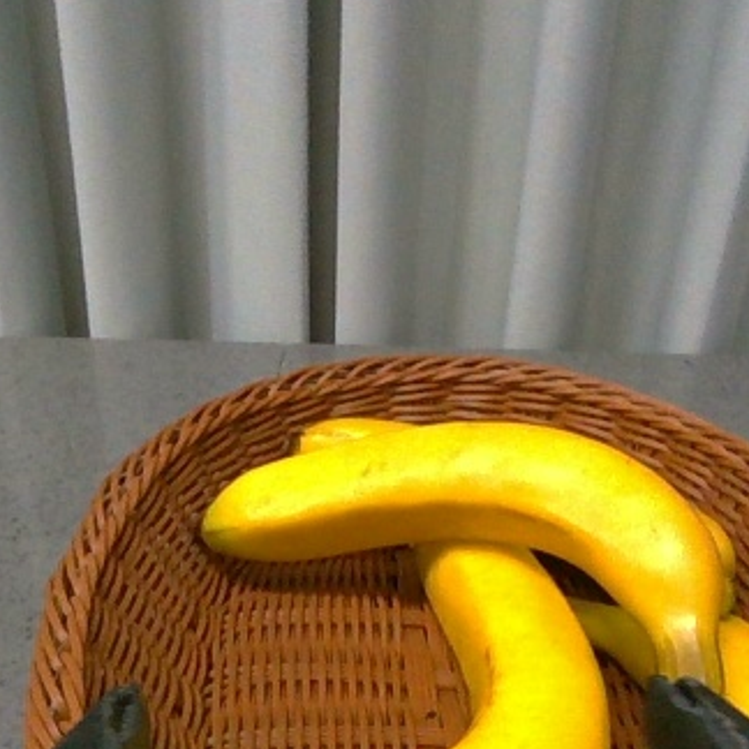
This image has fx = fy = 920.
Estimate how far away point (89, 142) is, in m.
0.60
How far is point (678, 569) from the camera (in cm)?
27.7
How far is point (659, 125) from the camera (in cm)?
58.2
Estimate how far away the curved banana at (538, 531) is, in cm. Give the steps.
Actual size ≈ 15.7 cm
Edges: (282, 460), (725, 583)
Size in the image = sqrt((725 - 282)^2 + (583 - 460)^2) = 460 px
Distance = focal length * actual size / size in the image = 920 * 15.7 / 460 = 31.4 cm
